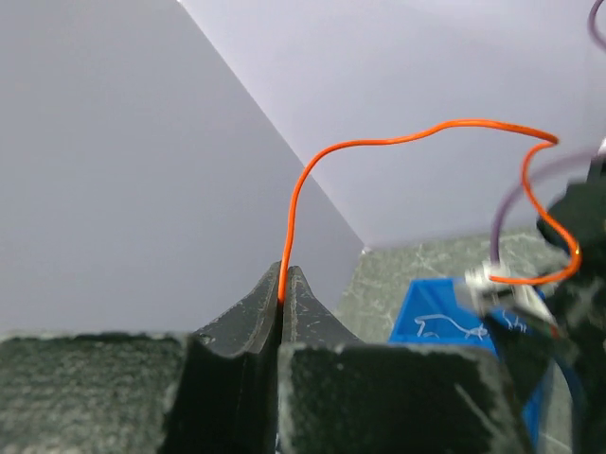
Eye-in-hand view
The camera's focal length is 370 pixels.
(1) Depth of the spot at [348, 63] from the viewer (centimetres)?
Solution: 84.0 cm
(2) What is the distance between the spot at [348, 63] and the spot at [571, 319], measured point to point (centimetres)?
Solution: 69.6 cm
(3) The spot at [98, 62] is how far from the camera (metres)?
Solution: 0.749 m
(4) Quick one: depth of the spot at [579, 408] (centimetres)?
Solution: 30.8 cm
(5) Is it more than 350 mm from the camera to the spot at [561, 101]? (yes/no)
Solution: yes
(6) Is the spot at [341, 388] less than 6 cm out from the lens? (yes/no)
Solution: yes
